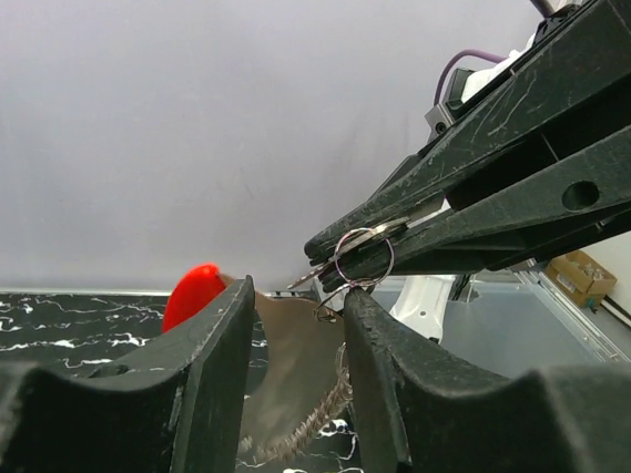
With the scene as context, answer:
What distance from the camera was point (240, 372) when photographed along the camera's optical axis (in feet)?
0.40

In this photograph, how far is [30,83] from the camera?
564 millimetres

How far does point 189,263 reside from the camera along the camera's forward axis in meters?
0.77

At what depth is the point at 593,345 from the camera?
33.54 inches

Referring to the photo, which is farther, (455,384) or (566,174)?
(566,174)

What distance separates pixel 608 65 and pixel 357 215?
8.0cm

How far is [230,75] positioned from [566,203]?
22.24 inches

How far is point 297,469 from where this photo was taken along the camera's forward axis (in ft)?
1.74

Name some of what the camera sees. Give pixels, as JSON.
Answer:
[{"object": "brownish flat tag", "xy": [288, 357]}, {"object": "wire keyring", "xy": [362, 259]}]

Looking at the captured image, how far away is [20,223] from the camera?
669 millimetres

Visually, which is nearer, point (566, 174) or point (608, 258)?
point (566, 174)

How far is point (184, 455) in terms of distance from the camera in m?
0.07

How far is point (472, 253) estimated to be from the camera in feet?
0.56

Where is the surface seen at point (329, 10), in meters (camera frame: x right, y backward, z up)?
(0.019, -0.591, 0.309)

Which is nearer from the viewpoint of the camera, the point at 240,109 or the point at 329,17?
the point at 329,17

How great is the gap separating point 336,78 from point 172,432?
642mm

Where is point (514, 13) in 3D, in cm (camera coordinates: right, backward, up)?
(29.2, -64.4, 32.8)

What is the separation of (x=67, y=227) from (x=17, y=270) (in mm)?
128
